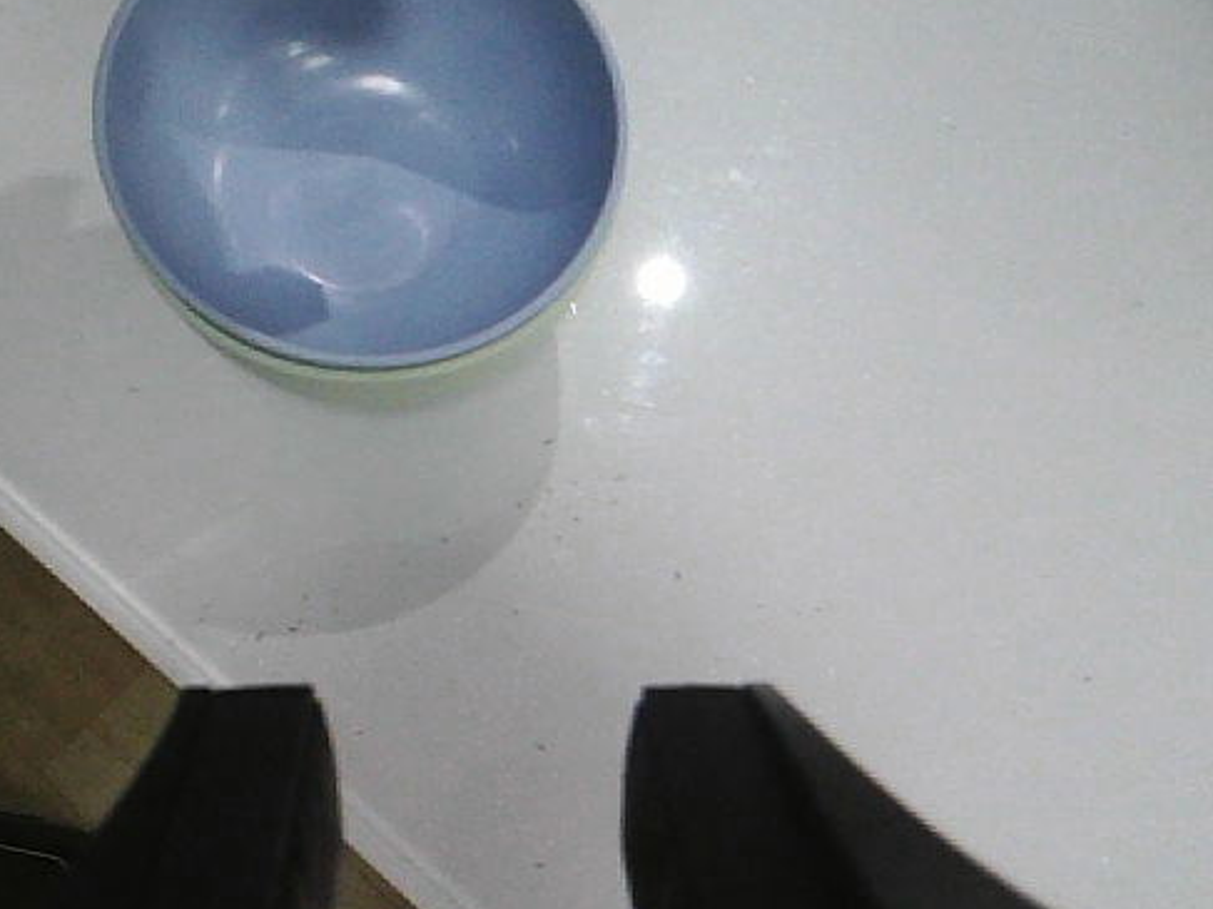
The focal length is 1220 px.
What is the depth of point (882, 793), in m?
0.088
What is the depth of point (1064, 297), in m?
0.378
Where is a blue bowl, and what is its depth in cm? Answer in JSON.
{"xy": [362, 173], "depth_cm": 36.7}
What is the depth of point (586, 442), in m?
0.357
